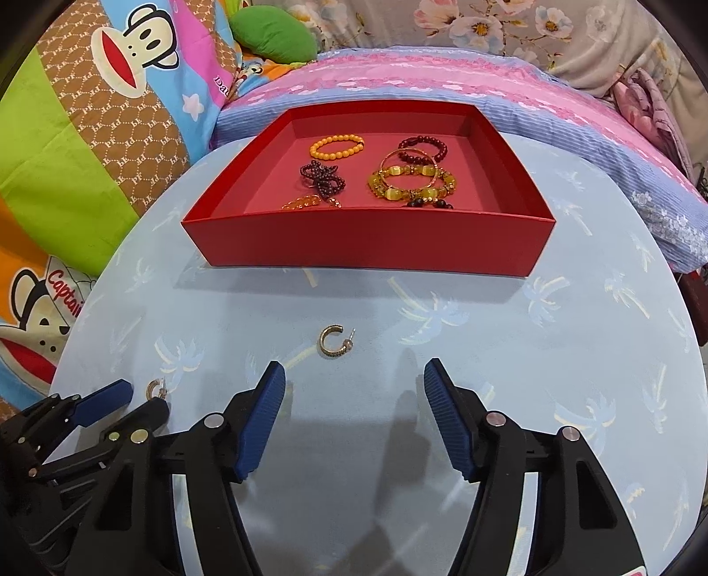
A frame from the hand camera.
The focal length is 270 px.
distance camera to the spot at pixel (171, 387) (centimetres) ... 14.6
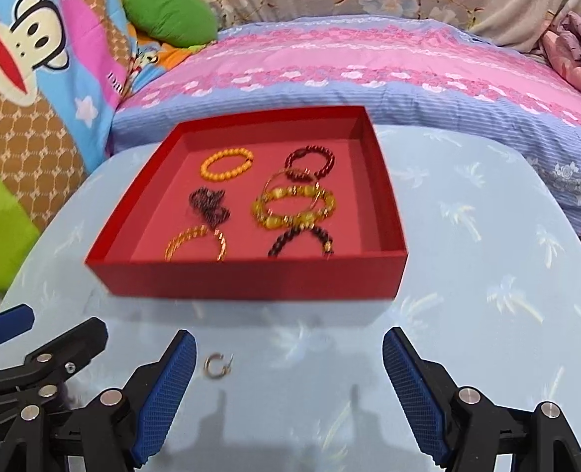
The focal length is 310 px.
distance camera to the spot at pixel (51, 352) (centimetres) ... 9.4
